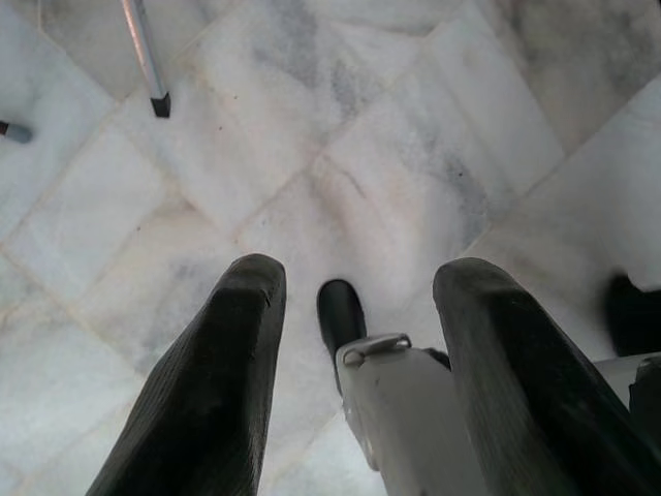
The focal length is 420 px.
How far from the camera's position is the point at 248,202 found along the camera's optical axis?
2.147 feet

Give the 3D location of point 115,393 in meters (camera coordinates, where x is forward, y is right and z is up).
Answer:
(0.638, -0.337, -0.224)

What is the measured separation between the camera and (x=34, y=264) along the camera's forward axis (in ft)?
2.08

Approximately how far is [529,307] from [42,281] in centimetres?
74.0

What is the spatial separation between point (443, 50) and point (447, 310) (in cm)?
69.3

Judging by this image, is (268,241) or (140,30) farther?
(268,241)

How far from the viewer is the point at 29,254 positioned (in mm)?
633

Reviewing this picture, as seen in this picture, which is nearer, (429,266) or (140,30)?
(140,30)

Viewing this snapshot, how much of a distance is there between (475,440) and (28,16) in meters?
0.84

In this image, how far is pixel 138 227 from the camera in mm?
642

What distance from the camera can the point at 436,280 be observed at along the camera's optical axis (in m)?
0.10

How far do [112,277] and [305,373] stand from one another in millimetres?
333

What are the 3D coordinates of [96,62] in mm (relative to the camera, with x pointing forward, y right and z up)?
(640, -368, 287)

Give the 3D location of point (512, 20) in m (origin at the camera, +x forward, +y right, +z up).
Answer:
(0.686, 0.297, 0.378)

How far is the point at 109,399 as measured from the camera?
638 millimetres

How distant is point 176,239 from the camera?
0.65 meters

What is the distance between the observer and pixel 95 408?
636mm

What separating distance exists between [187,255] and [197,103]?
239 millimetres

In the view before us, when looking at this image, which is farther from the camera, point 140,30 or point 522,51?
point 522,51

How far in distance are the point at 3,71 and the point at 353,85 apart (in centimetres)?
53.6

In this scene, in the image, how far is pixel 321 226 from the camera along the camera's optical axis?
2.174 ft
